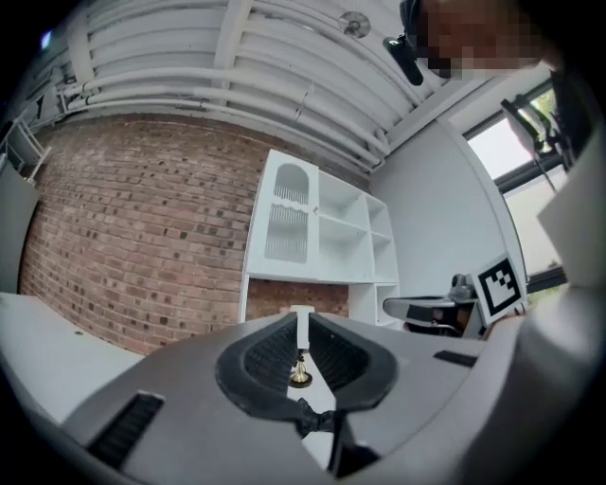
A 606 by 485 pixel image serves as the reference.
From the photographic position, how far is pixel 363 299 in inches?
32.53

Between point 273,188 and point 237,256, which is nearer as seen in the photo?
point 273,188

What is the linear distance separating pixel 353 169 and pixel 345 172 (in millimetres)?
217

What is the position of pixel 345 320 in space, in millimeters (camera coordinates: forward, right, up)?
(92, 30, -56)

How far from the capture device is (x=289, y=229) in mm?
611

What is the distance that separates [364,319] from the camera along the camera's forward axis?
2.558 feet

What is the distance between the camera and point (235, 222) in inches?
32.54

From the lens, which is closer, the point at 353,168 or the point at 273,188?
the point at 273,188

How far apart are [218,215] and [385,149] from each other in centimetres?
161.8

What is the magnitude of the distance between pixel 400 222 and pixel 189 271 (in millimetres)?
1772

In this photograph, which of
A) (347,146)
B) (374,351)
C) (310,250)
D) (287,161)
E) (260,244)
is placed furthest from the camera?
(347,146)

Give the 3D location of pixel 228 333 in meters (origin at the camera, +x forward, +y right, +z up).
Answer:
(0.068, -0.042, -0.052)

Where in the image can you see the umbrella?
[310,415]

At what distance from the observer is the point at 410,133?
1.100m

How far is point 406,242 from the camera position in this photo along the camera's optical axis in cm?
121.2

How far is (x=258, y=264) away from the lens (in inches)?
20.04

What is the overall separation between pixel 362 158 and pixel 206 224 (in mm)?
1636

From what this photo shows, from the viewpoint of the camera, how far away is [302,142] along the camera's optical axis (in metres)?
1.290
